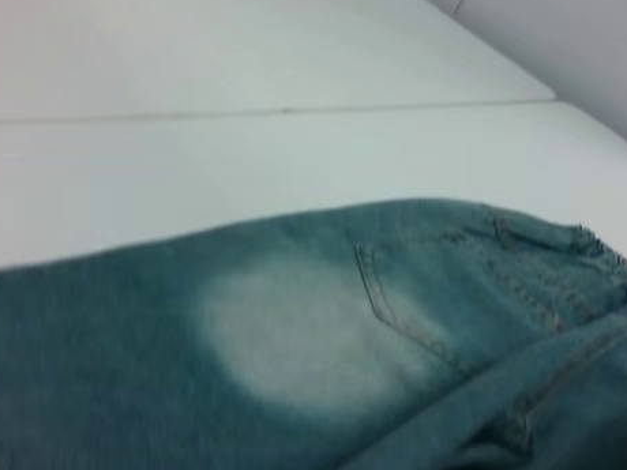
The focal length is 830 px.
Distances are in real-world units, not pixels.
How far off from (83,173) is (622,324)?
323 mm

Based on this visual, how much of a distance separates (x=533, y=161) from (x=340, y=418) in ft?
1.516

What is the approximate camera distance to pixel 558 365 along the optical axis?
440mm

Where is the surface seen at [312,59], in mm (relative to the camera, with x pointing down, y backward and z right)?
(-159, -757, -1)

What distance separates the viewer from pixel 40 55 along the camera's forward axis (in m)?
0.541

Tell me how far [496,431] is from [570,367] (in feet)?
0.275

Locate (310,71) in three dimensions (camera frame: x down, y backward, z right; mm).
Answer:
(-142, -727, -3)

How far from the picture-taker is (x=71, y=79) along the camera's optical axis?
1.742 ft

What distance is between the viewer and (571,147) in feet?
2.814

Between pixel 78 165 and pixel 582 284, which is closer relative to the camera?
pixel 78 165

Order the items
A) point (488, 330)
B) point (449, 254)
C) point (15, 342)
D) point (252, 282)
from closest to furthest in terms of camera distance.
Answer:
point (15, 342)
point (252, 282)
point (488, 330)
point (449, 254)

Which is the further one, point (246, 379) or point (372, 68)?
point (372, 68)

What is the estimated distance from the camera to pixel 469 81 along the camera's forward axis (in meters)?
0.902

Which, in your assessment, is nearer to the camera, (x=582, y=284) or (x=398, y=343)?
(x=398, y=343)

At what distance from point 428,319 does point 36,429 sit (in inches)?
9.84

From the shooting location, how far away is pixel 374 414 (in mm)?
393

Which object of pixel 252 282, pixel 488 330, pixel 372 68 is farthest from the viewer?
pixel 372 68

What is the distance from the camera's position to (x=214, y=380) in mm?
361

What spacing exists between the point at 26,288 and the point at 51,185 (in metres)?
0.092

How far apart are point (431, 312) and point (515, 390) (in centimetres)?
9.6

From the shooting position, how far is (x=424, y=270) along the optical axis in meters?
0.524

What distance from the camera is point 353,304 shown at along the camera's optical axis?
46.1 cm

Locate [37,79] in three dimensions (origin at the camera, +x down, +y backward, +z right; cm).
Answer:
(-9.7, -51.2, -17.2)
